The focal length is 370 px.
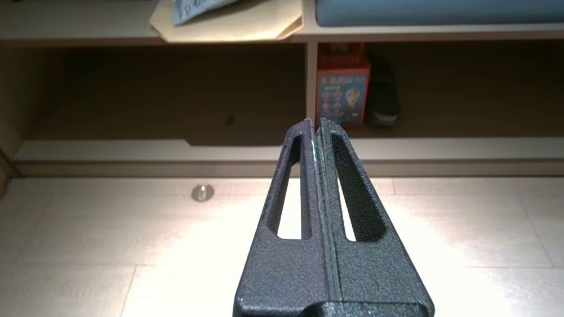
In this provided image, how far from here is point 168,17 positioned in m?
0.717

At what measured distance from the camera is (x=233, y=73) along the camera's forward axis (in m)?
1.186

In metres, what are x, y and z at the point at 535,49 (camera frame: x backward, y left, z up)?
(-1.211, -0.851, 0.365)

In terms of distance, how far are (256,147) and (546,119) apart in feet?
2.636

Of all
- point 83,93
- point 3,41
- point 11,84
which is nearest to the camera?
point 3,41

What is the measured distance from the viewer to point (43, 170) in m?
1.003

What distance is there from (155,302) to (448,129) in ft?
2.781

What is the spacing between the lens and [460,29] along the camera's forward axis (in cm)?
67.8

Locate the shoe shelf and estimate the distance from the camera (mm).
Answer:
(428, 150), 950 mm

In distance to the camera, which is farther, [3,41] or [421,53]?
[421,53]

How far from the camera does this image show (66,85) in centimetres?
116.9

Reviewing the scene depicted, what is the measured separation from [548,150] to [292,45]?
0.816m

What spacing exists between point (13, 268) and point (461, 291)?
1009 millimetres

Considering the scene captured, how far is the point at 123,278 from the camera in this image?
2.752 feet

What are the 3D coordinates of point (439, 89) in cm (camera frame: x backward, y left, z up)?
(-110.4, -47.8, 21.1)

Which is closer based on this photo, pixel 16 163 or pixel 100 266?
pixel 100 266

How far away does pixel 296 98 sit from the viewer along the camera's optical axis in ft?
3.612

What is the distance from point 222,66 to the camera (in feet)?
3.984
